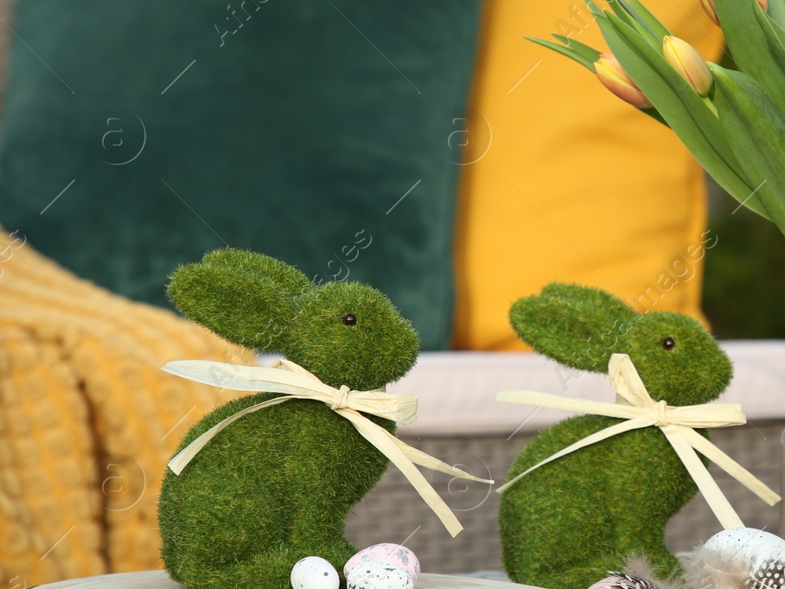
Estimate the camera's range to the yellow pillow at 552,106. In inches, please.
73.0 inches

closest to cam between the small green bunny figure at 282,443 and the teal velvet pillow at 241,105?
the small green bunny figure

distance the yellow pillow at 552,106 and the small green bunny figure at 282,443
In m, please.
0.786 meters

